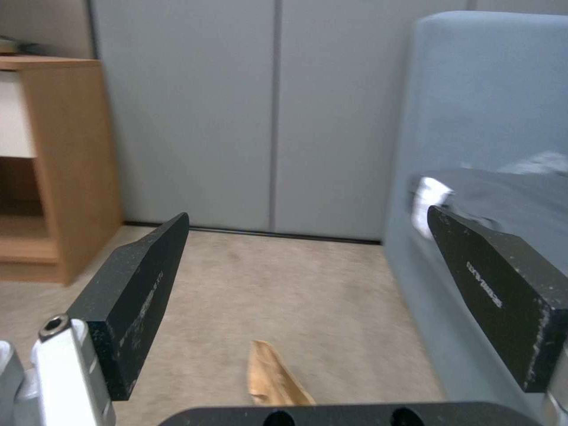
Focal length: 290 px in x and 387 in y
Q1. The spot at (179, 364) is it farther from camera than the spot at (218, 192)? Yes or no?
A1. no

Q2. The spot at (495, 148) is it farther from camera than the spot at (199, 209)? Yes or no?
A2. no

Q3. The spot at (86, 238) is it farther from camera than the spot at (345, 373)? Yes or no?
A3. yes

Q4. Checking: how far is the spot at (283, 126) from my camera right now?
A4. 92.3 cm

Q5. How far is it from the spot at (199, 209) over to the spot at (86, 238)?
A5. 34.3 cm

